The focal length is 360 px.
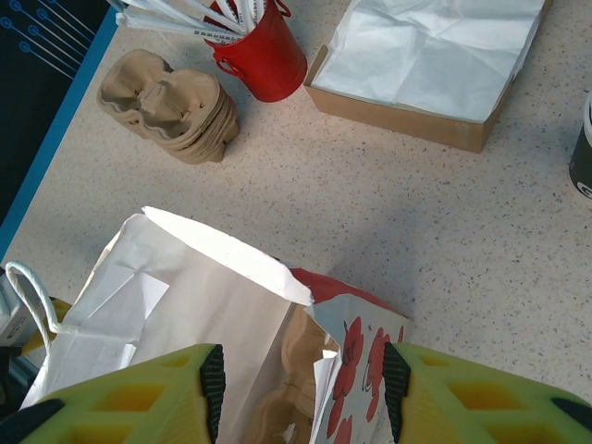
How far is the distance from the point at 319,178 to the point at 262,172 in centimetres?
8.4

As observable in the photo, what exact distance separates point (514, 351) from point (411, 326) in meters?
0.090

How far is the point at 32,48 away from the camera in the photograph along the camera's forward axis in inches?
27.34

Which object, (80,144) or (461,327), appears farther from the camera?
(80,144)

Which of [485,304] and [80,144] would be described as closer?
[485,304]

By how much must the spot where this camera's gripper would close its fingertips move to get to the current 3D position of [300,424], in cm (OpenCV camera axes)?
(0.1, 15.8, 25.6)

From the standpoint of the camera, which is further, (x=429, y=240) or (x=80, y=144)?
(x=80, y=144)

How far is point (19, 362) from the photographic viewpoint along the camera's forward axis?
569 mm

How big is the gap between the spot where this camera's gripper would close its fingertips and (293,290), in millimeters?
54

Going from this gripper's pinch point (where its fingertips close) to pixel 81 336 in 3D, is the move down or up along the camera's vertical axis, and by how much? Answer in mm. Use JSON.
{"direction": "down", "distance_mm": 24}

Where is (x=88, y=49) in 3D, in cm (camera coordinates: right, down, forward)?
(-45.4, -38.3, 77.8)

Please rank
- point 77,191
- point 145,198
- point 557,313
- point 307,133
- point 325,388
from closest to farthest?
point 325,388, point 557,313, point 307,133, point 145,198, point 77,191

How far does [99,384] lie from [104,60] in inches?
32.78

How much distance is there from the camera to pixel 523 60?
14.14 inches

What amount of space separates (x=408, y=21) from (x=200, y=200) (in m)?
0.345

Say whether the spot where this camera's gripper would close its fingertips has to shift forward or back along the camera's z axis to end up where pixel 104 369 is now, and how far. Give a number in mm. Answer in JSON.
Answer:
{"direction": "forward", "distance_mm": 111}

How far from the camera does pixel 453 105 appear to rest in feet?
1.159

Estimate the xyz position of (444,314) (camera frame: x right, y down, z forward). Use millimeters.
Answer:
(142, 86, 349)

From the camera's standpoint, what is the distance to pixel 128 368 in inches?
2.98

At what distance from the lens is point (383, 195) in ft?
1.339

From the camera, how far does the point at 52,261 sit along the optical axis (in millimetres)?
609

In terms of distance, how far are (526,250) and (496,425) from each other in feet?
1.095

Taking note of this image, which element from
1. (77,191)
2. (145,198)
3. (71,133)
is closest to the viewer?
(145,198)

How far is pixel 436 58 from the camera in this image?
1.248 feet

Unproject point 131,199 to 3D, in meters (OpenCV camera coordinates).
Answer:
(-0.263, -0.042, 0.573)

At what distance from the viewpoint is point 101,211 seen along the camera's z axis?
23.43 inches

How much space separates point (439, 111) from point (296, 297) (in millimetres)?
290
